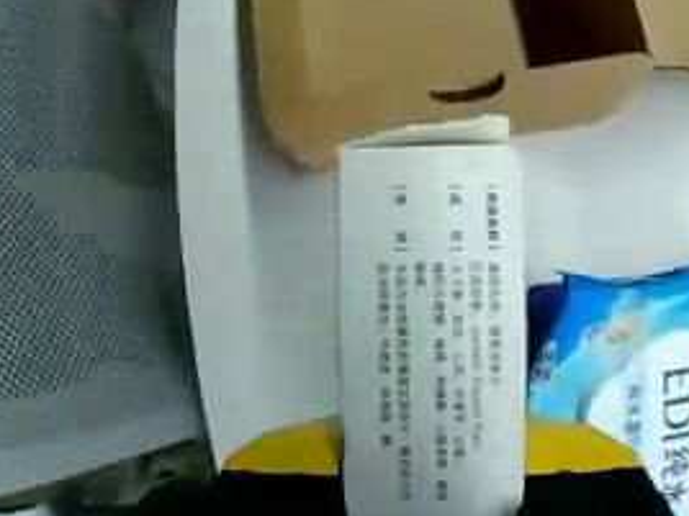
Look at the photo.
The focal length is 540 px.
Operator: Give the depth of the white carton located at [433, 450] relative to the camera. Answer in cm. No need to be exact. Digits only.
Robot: 8
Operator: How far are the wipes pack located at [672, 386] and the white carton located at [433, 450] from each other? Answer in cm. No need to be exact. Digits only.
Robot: 20
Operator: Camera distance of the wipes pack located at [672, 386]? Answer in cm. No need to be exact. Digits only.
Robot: 22
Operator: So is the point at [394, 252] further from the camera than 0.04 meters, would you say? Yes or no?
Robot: Yes.
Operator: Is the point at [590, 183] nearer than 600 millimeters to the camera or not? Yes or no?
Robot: Yes.
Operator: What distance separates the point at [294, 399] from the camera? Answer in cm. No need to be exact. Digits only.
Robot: 28
